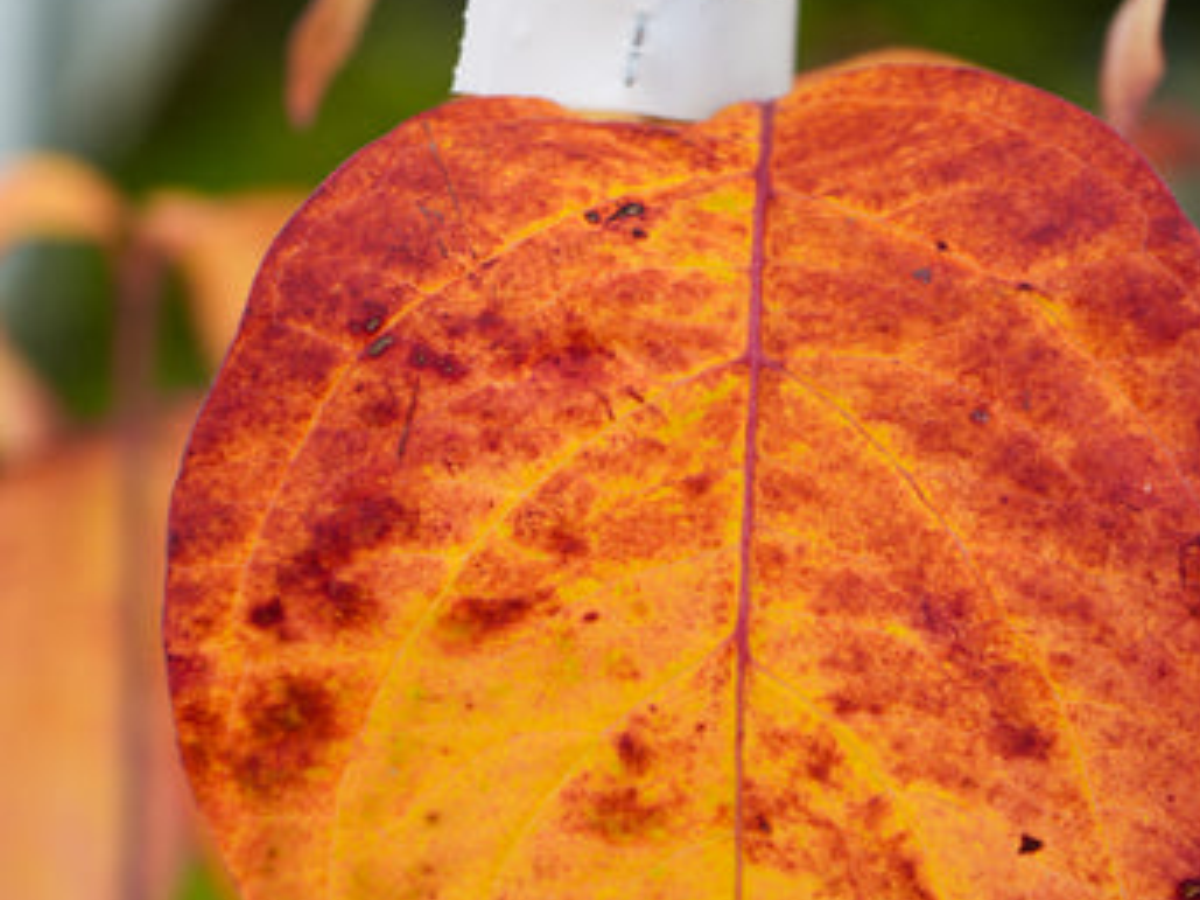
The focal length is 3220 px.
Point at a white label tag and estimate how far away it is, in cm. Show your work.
Position in the image: (624, 36)
Endpoints: (467, 22), (792, 47)
Size in the image = sqrt((792 - 467)^2 + (47 - 22)^2) = 326 px
Actual size: about 2.7 cm
Distance from the camera = focal length * actual size / size in the image = 3220 * 2.7 / 326 = 26.7 cm
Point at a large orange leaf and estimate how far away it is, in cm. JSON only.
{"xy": [757, 733], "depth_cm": 23.8}
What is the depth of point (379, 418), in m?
0.238
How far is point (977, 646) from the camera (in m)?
0.238
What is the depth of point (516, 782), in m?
0.239
